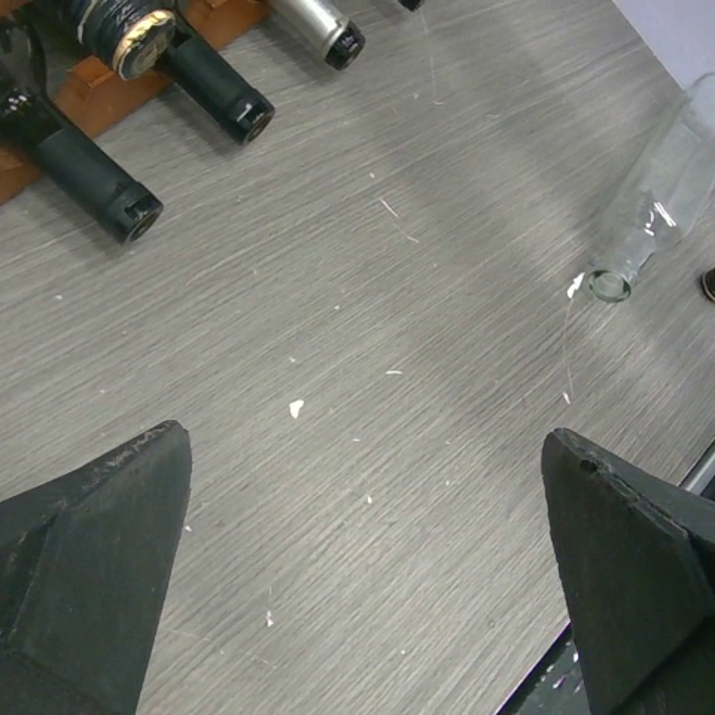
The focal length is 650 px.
- If someone said the small cap @ (346, 48) is to the right of the bottle @ (653, 209) in this photo, would they be wrong?
Options: no | yes
- yes
- Camera's view: is rightward or leftward the way to push the small cap @ (346, 48) so it ends up touching the bottle @ (653, 209)?
Options: leftward | rightward
- rightward
- Suppose the photo is turned upside down. Does the small cap @ (346, 48) end up nearer the top than the bottle @ (653, 209)?
Options: yes | no
- no
